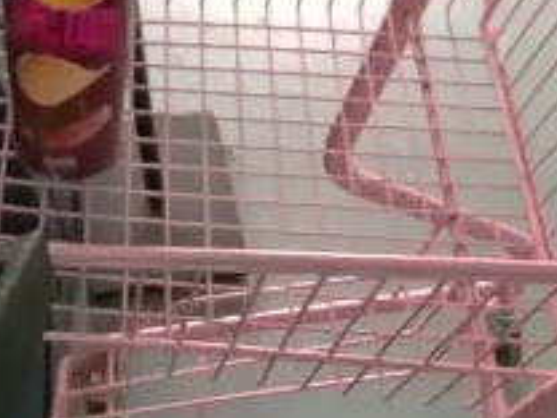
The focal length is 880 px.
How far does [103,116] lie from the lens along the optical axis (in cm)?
52.4

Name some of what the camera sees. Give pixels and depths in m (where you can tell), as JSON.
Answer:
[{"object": "pink cart", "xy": [266, 261]}, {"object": "maroon can", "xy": [65, 12], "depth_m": 0.456}]

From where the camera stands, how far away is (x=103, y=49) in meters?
0.48

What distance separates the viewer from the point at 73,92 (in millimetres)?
498

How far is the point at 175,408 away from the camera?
106.0cm
